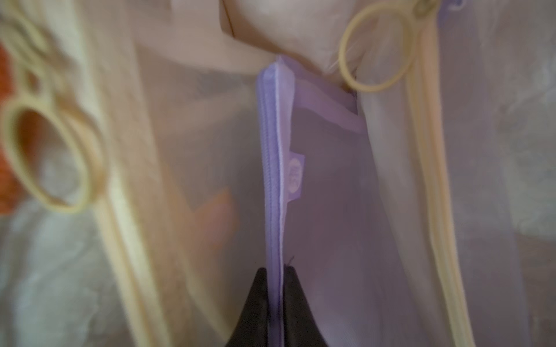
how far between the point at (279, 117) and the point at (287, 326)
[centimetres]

7.1 centimetres

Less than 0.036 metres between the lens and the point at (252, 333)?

no

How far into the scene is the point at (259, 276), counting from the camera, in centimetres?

8.5 centimetres

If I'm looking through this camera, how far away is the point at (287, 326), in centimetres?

6.4 centimetres

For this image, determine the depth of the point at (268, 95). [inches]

3.2 inches

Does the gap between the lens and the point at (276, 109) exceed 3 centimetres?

yes

